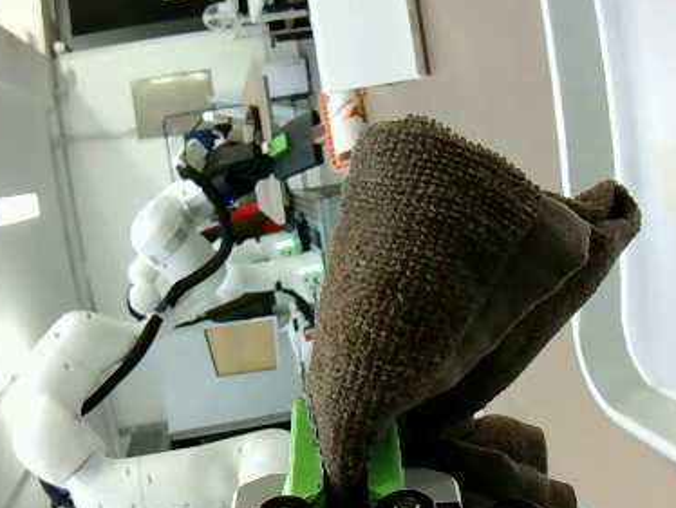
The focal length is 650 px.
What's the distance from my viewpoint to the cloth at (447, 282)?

about 0.114 m

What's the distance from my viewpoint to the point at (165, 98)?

about 5.692 m

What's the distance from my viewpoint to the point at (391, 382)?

about 0.116 m

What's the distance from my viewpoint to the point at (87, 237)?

about 5.693 m

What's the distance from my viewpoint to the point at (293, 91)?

about 5.835 m

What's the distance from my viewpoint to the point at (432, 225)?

about 0.114 m

